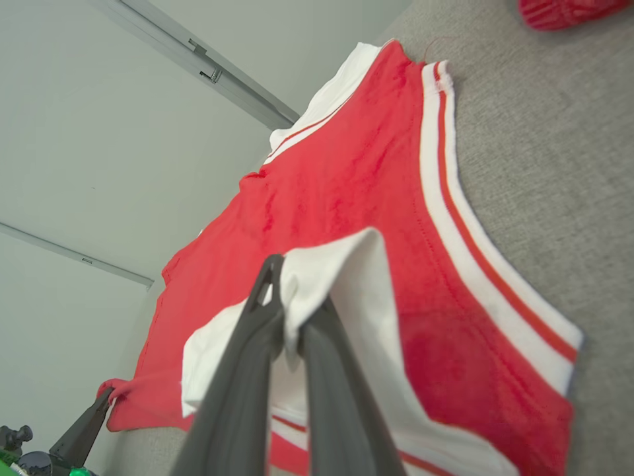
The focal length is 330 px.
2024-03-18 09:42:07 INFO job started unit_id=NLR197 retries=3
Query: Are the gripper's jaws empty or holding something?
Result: They are holding a pinched piece of white fabric.
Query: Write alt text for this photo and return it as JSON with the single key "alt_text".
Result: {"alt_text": "Wrist camera view of a gripper handling a red and white garment on a grey surface"}
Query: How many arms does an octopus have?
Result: Eight arms
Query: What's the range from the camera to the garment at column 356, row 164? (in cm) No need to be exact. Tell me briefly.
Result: From the lens, the garment at column 356, row 164 is about 19 cm away.
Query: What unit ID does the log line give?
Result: NLR197
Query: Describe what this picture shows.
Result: A dark gripper pinches white cloth above a red garment with white trim, which lies on a grey surface beside pale panels.
